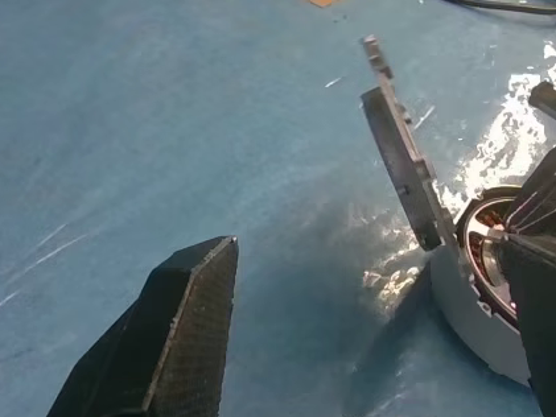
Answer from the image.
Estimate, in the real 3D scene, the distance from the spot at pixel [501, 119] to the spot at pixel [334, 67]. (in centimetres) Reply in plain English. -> They're about 11.9 centimetres apart.
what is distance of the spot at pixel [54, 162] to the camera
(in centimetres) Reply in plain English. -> Depth: 24.7 centimetres.
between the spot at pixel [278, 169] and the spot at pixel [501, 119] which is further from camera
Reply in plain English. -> The spot at pixel [501, 119], by depth.
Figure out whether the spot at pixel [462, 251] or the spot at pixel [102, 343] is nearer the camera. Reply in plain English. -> It looks like the spot at pixel [102, 343] is nearer.
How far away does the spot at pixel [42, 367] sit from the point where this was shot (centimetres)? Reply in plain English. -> I'd estimate 18.2 centimetres.
